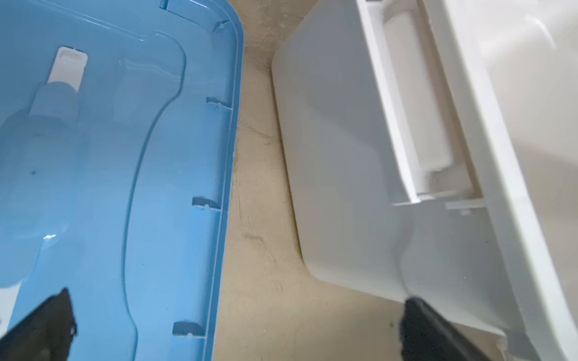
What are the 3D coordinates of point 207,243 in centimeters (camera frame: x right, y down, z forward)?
(-5.9, 4.0, 24.1)

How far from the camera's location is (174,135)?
0.237 meters

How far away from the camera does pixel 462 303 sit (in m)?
0.168

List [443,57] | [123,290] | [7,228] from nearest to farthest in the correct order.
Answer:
1. [443,57]
2. [7,228]
3. [123,290]

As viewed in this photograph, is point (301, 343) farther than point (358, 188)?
Yes

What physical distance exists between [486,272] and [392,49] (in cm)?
9.6

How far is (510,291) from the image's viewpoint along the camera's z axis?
148 mm

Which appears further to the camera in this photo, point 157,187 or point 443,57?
point 157,187

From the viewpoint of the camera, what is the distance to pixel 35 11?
19.4 centimetres

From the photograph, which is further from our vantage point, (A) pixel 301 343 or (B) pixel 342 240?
(A) pixel 301 343

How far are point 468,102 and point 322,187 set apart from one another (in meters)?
0.122

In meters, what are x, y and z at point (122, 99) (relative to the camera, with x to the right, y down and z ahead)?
(-0.117, -0.053, 0.219)

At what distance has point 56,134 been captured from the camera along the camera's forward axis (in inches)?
7.58

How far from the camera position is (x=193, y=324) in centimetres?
22.8

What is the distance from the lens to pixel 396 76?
16.3cm

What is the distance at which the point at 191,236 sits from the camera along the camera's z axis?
9.25 inches

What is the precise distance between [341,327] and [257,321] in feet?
0.252

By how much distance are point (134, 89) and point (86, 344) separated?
150 mm

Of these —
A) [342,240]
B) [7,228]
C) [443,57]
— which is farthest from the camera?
[342,240]

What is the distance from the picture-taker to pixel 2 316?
170 mm

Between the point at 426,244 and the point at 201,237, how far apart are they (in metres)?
0.140

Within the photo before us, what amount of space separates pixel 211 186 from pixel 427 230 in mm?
142

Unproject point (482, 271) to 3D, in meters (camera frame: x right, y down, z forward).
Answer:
(0.075, 0.032, 0.156)
